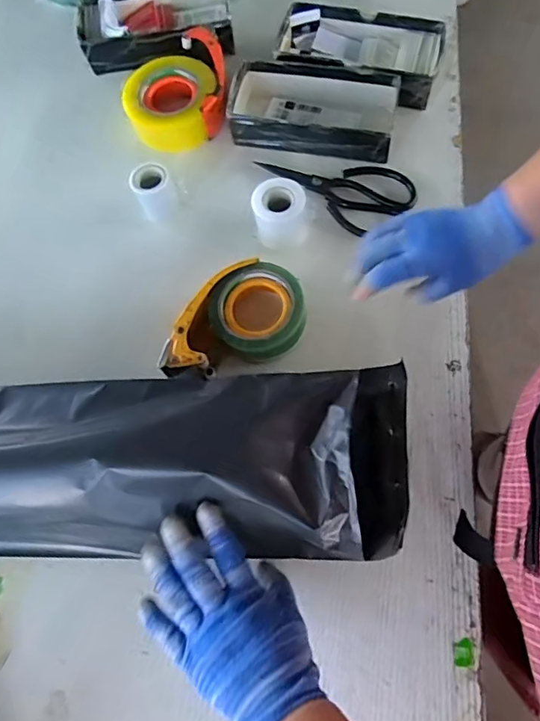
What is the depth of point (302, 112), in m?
0.660
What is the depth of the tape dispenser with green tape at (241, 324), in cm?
55.9
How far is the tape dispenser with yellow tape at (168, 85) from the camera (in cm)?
70.0
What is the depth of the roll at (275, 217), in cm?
61.4
